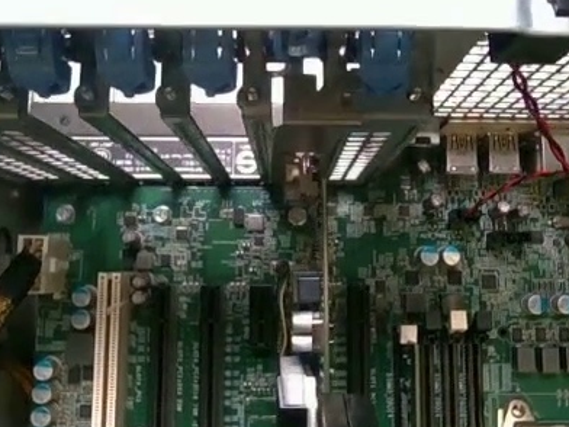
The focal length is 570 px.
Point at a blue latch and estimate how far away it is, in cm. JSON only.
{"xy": [121, 48], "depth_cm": 12.8}
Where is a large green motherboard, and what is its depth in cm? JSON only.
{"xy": [501, 321], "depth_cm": 24.5}
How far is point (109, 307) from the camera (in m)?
0.231
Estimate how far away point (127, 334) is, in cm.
23.9
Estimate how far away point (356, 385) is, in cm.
23.7
